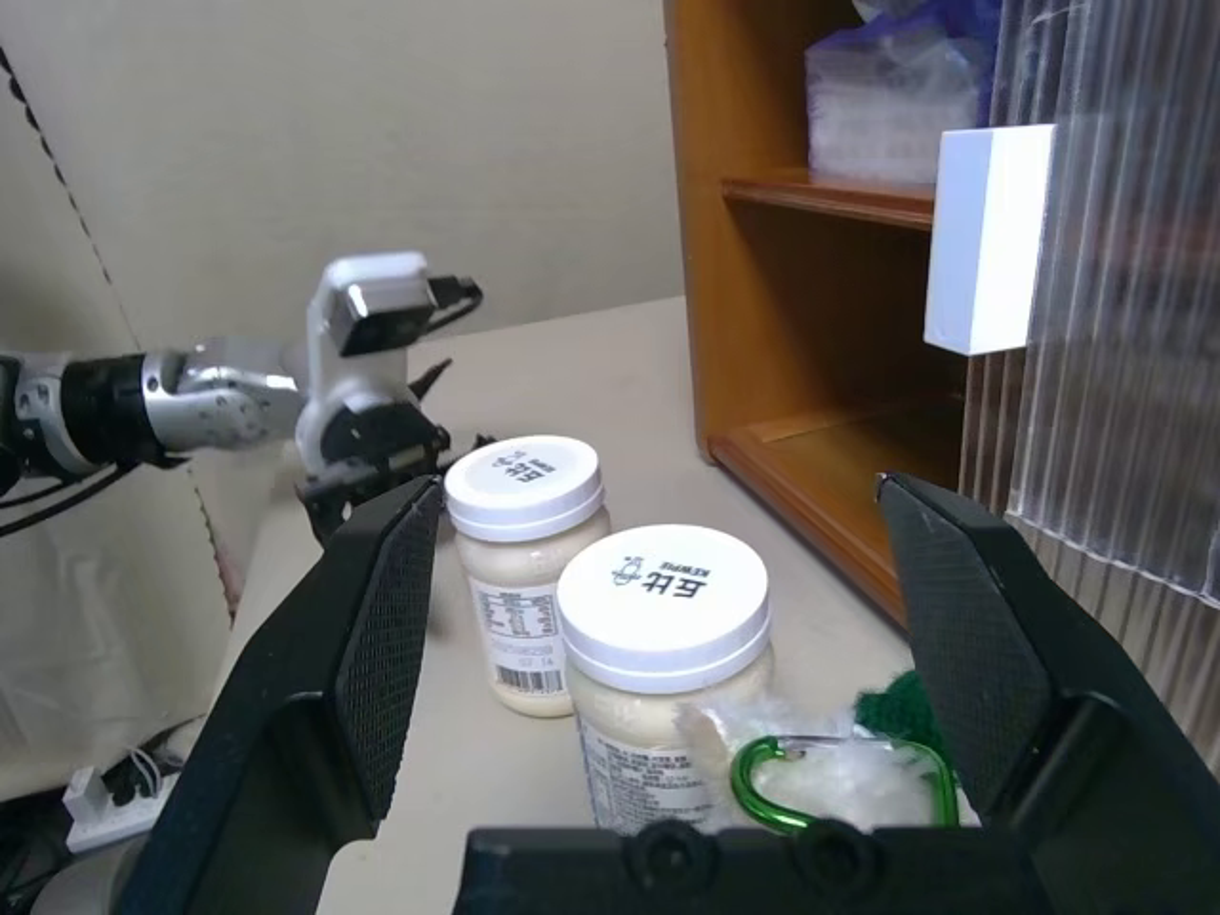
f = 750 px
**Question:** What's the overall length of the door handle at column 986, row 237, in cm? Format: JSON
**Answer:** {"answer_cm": 5}

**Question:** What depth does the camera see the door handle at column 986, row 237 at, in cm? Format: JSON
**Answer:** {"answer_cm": 18}

